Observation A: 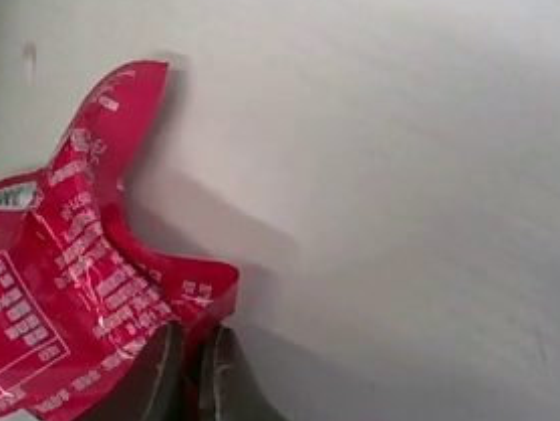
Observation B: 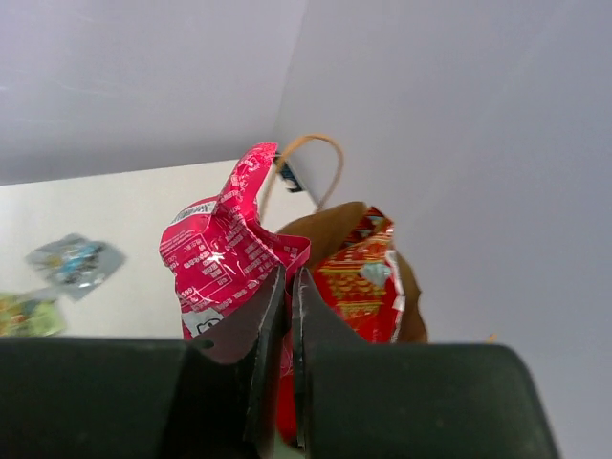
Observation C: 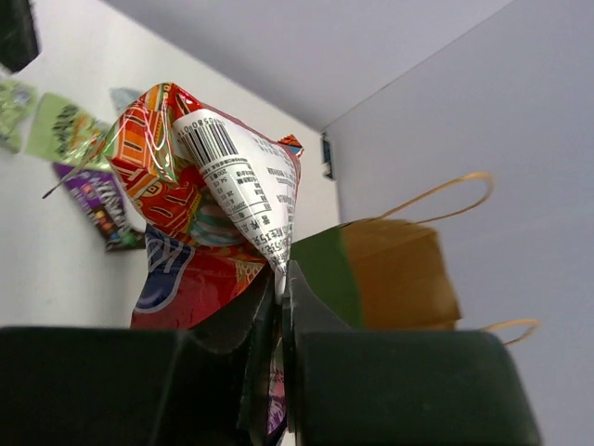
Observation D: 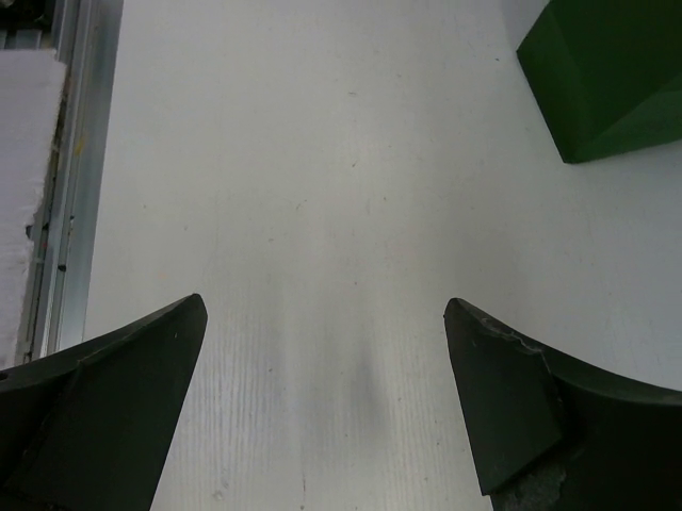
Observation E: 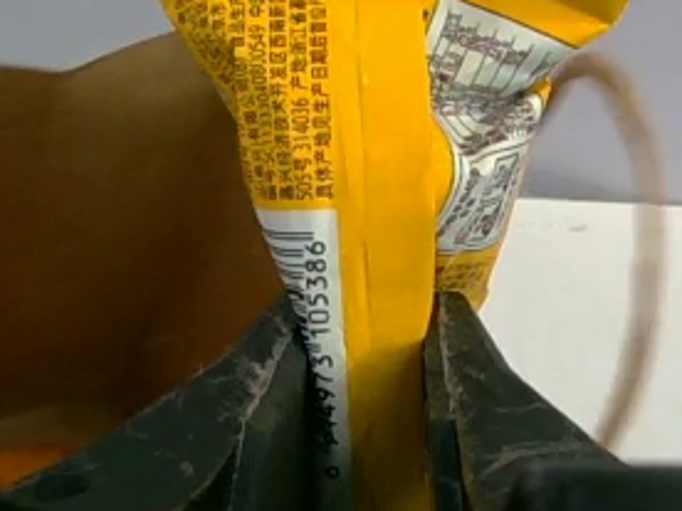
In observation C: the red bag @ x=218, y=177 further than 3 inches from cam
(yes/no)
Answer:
yes
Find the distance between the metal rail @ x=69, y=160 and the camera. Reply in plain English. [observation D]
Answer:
I'd estimate 13.6 inches.
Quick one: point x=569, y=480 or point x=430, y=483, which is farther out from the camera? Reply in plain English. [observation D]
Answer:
Point x=430, y=483, it's more distant.
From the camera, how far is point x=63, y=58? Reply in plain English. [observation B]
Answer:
Point x=63, y=58 sits about 20.9 inches away.
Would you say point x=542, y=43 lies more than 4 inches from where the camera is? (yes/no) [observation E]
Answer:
yes
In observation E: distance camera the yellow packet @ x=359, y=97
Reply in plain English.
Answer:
4.7 inches, roughly.
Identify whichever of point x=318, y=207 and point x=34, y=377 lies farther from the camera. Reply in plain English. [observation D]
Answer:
point x=318, y=207
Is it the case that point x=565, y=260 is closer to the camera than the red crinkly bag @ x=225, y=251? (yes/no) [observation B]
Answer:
no
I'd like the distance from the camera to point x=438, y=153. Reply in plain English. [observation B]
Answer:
Depth: 18.9 inches.
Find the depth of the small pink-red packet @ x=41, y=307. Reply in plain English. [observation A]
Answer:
Its depth is about 5.5 inches.
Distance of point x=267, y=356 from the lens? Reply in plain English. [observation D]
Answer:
About 11.5 inches.
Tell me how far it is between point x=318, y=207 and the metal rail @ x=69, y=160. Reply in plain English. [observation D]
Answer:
I'd say 8.5 inches.
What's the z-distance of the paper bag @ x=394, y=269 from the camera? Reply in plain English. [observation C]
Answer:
Depth: 18.6 inches.
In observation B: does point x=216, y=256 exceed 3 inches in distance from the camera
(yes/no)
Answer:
yes
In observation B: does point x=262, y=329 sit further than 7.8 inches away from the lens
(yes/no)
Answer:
no
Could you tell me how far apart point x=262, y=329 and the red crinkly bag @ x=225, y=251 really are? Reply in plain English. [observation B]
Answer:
Estimated: 2.6 inches.
